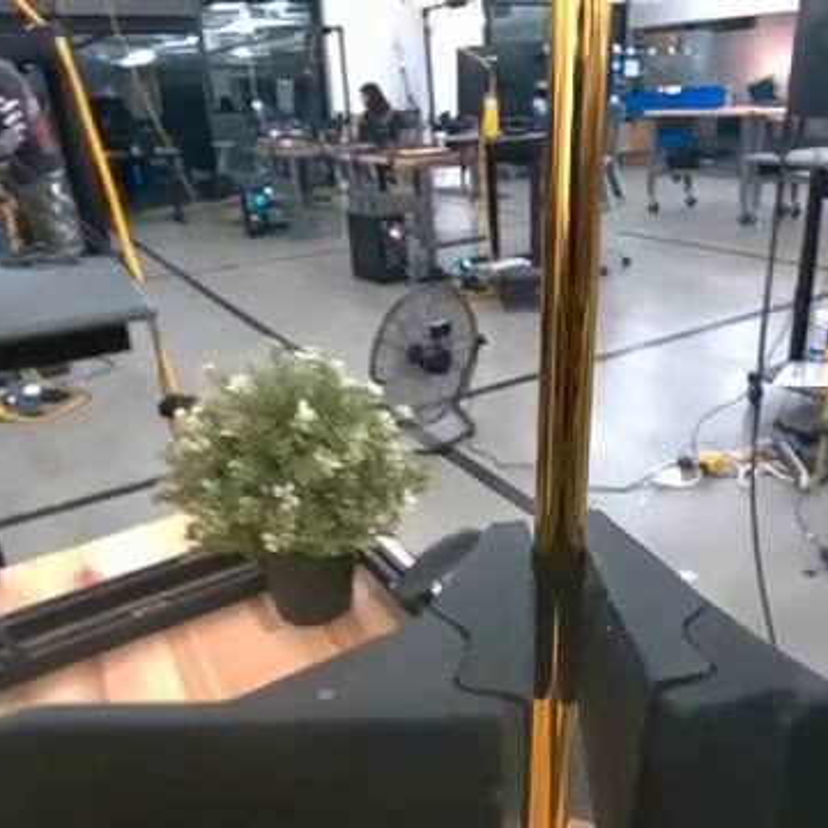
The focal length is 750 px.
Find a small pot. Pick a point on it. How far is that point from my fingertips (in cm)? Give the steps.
Where the fingertips would meet: pixel (544, 545), depth ≈ 10.9 cm
Small pot: pixel (311, 583), depth ≈ 59.2 cm
Forward = object depth - fingertip depth = 59.2 - 10.9 = 48.3 cm
Right of the fingertips ≈ -13.7 cm
Down from the fingertips ≈ 11.2 cm
Distance = sqrt(forward^2 + right^2 + down^2) = sqrt(48.3^2 + (-13.7)^2 + 11.2^2) = 51.4 cm
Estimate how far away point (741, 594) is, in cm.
195.3
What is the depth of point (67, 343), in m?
0.993
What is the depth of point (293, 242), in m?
6.392
